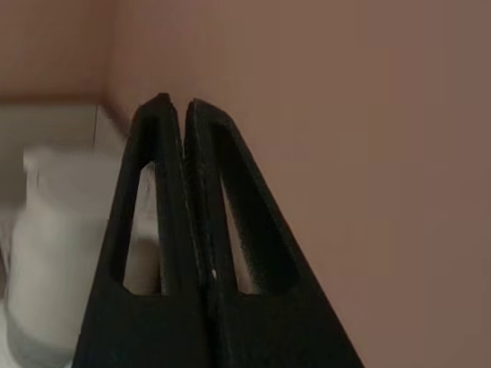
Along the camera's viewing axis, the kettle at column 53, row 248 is 463 millimeters out.
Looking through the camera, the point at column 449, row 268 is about 312 millimeters away.
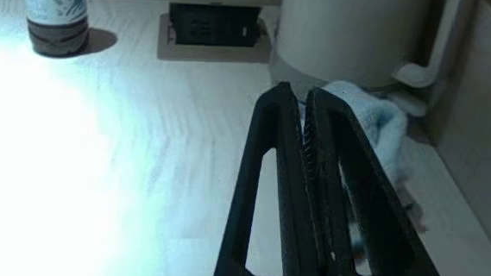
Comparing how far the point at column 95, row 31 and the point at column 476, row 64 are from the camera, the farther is the point at column 95, row 31.
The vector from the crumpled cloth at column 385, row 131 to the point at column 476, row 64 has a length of 115 millimeters.
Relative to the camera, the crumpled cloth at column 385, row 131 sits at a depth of 408 millimeters.
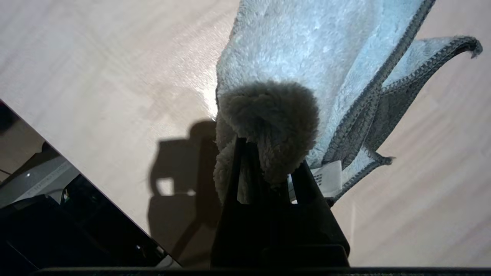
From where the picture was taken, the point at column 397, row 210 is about 179 millimeters away.
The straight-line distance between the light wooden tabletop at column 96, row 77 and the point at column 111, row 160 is 56 millimeters.
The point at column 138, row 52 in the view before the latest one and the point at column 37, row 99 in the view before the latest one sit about 139 millimeters from each other.
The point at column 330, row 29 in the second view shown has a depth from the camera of 500 millimeters.
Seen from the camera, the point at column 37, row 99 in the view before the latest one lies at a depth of 546 millimeters.
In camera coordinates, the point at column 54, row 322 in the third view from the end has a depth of 491 millimeters.
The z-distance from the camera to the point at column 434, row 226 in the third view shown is 182 millimeters.
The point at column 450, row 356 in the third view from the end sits 319 millimeters from the camera.
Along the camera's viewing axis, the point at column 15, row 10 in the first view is 615 millimeters out.
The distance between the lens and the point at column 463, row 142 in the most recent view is 182 millimeters.
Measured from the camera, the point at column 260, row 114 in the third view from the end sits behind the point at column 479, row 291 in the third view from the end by 132 millimeters.
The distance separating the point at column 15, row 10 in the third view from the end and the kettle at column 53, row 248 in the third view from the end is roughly 312 millimeters.
